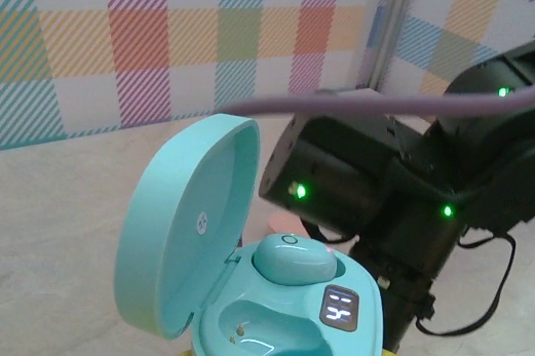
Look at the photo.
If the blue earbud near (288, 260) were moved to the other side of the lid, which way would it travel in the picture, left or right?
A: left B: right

A

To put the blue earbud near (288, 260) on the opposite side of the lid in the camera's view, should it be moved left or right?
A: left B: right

A

